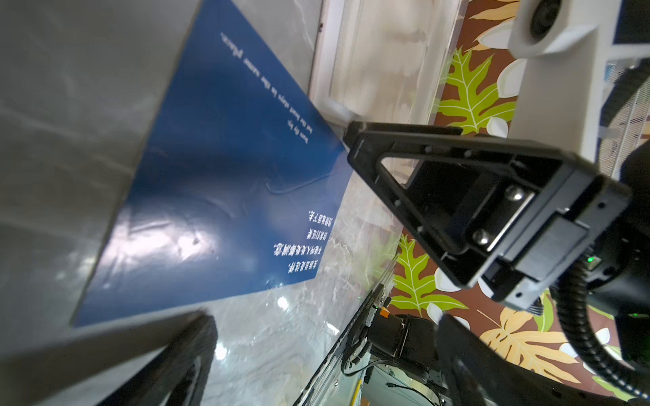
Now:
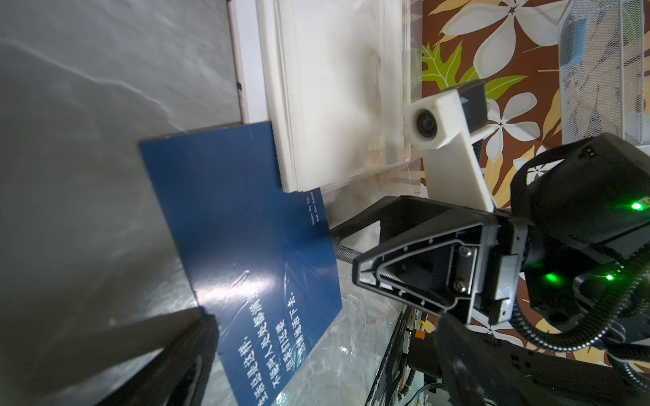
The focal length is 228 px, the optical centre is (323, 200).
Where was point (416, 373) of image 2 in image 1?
[369, 347]
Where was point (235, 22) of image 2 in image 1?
out of view
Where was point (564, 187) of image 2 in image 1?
moved
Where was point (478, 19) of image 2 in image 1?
[514, 37]
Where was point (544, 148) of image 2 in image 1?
hidden
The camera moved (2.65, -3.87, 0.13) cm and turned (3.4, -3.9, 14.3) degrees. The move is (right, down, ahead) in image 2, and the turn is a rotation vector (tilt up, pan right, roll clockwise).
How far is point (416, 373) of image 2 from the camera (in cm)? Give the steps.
In image 1: (369, 347)
Lens distortion: small, but non-square pixels can throw off triangulation
Depth by eye ~ 47.9 cm
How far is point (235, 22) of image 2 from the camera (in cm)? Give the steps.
In image 1: out of view, so can't triangulate
Depth by eye ~ 9.8 cm
